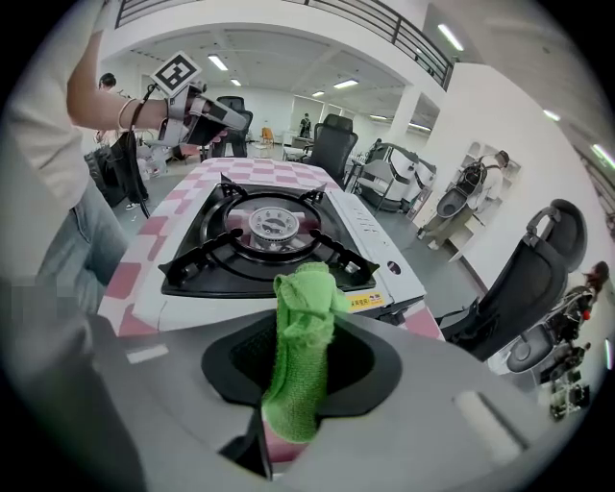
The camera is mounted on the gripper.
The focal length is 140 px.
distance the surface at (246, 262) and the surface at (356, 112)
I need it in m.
7.240 m
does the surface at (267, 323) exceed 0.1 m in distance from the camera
No
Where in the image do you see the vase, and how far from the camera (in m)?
Vase not visible
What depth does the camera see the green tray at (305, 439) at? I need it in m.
Not in view
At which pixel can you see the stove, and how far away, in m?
(261, 244), 0.161 m
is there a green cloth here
Yes
